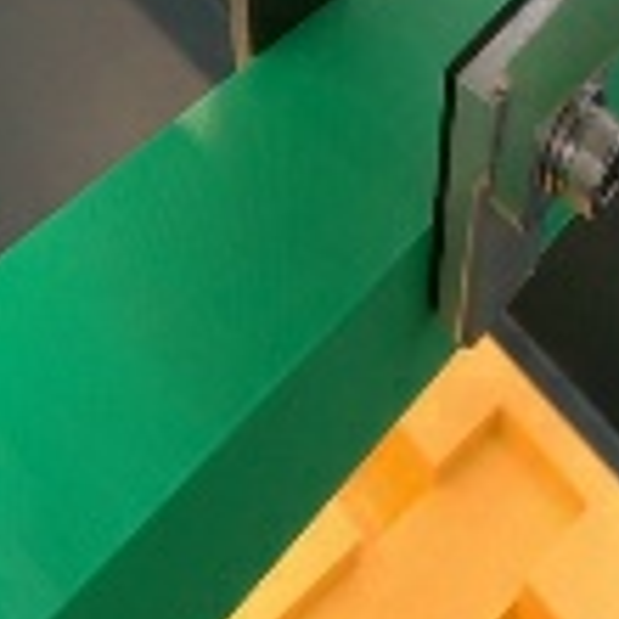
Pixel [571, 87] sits 4.2 inches from the camera.
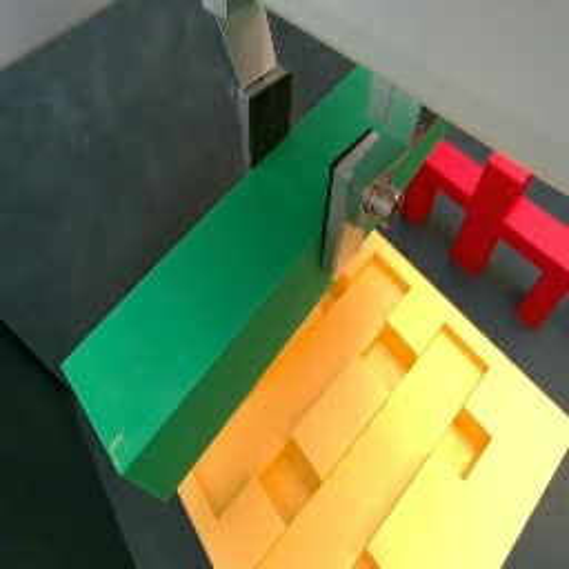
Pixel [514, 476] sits 8.9 inches from the camera.
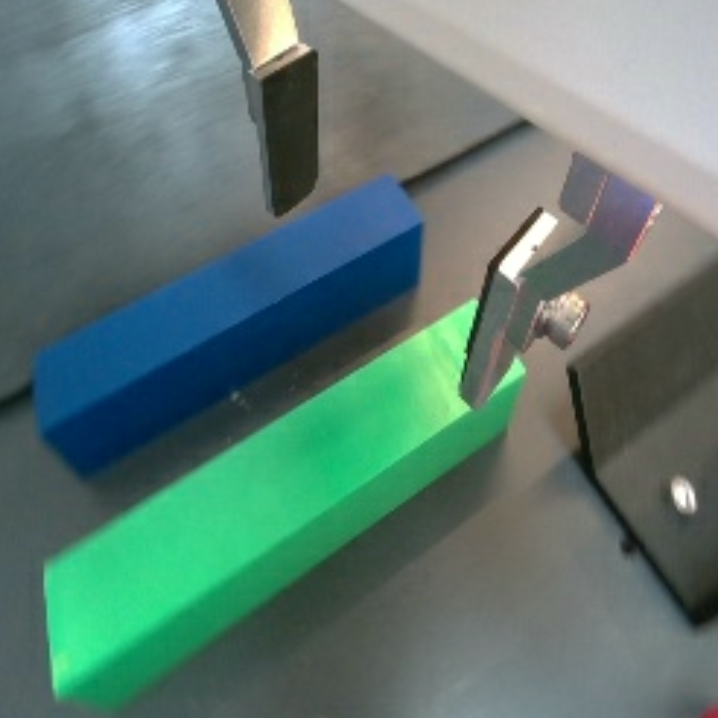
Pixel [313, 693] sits 7.0 inches from the camera.
